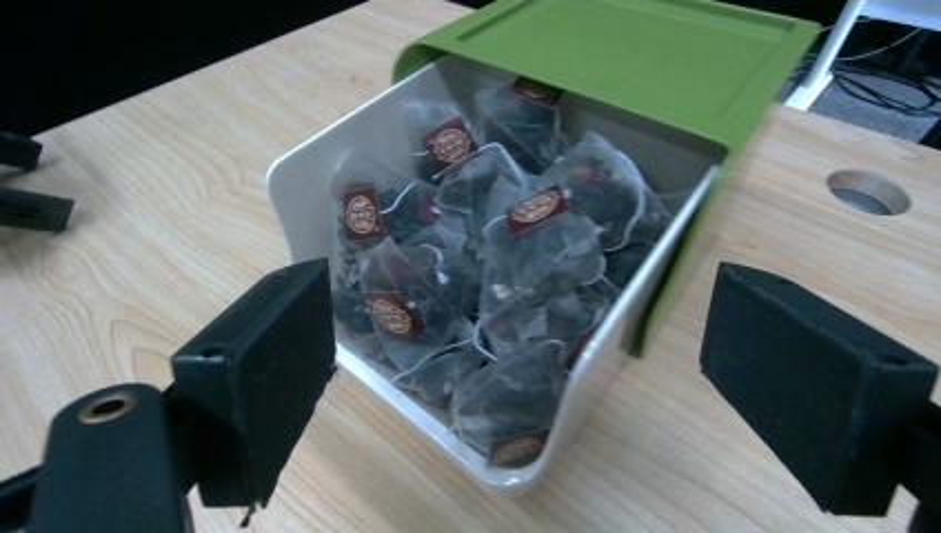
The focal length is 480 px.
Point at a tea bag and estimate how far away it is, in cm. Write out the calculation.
Pixel: (416, 323)
Endpoints: (375, 247), (435, 351)
Apparent size = sqrt((435 - 375)**2 + (351 - 247)**2) = 120 px
True size ~ 4.3 cm
Depth = focal length * true size / apparent size = 480 * 4.3 / 120 = 17.2 cm
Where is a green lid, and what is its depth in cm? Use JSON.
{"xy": [686, 61], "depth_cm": 20.3}
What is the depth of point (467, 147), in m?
0.22
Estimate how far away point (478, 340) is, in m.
0.17
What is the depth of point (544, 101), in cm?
19.4
